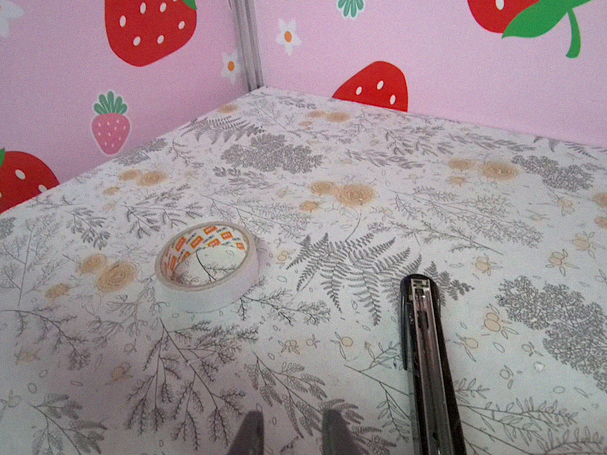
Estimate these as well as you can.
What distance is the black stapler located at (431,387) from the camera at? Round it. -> approximately 0.21 m
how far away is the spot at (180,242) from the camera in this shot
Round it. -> approximately 0.35 m
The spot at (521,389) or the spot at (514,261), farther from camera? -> the spot at (514,261)
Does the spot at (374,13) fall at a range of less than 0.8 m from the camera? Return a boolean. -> true
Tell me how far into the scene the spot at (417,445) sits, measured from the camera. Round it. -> approximately 0.19 m
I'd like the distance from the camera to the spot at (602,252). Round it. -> approximately 0.32 m
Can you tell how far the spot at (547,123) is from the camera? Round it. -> approximately 0.50 m
